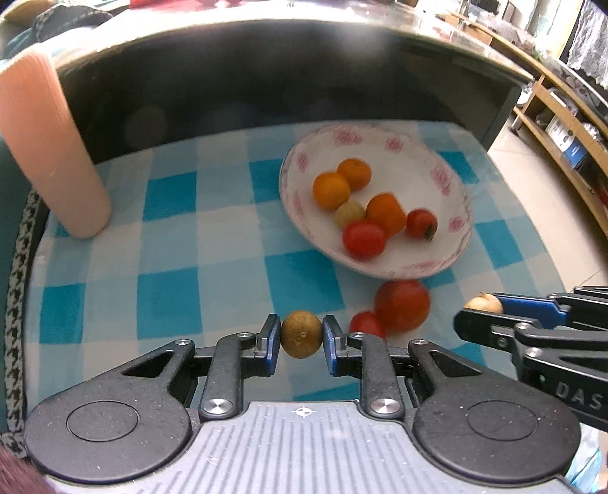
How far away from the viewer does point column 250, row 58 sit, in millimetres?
222
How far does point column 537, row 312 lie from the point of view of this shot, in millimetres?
124
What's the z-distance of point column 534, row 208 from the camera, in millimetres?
750
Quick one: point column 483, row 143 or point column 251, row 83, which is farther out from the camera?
point column 483, row 143
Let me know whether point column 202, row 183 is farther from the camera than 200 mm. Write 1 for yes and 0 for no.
1
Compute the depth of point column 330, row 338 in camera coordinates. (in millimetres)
118
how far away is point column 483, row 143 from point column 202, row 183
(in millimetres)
451
